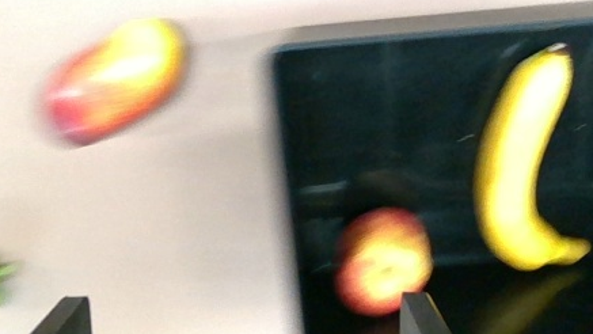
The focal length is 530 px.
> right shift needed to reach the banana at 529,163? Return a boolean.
True
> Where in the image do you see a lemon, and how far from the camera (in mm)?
No lemon in this image
